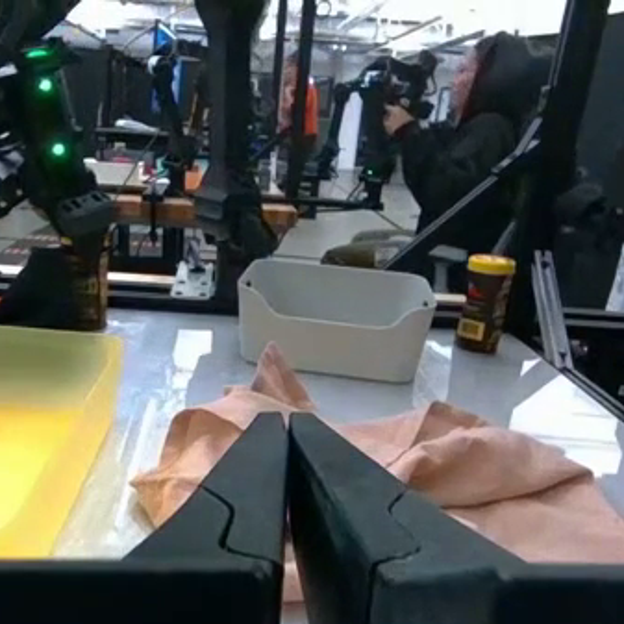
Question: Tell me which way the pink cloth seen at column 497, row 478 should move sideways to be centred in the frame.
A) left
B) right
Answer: A

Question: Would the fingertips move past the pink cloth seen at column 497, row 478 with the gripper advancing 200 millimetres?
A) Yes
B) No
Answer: B

